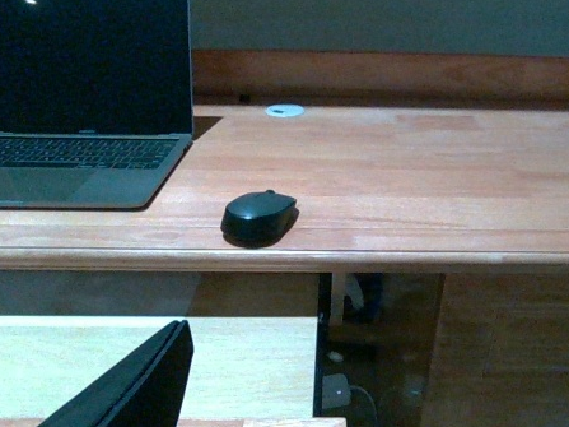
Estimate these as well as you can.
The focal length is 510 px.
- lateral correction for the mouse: Left
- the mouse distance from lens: 462 mm
